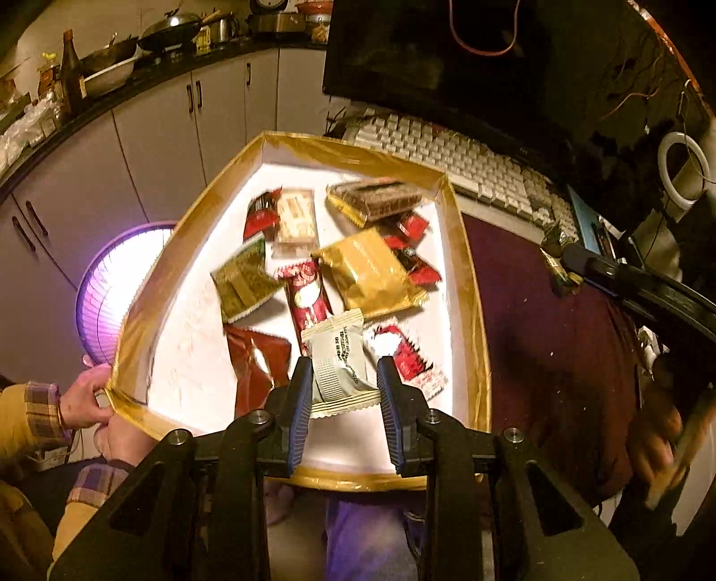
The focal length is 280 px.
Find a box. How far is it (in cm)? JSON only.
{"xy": [172, 374], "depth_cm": 15.3}
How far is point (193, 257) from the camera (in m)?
0.200
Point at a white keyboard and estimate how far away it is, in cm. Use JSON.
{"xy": [481, 174], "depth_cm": 33.4}
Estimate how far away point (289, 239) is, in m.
0.222
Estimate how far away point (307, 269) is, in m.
0.198
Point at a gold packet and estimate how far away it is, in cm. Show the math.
Position in the image: (374, 283)
Edge pixels: (347, 237), (393, 312)
Size in the image = √((393 − 347)² + (312 − 237)²) = 88 px
Physical size ≈ 6.6 cm
Depth = focal length × physical size / size in the image = 280 × 6.6 / 88 = 21.0 cm
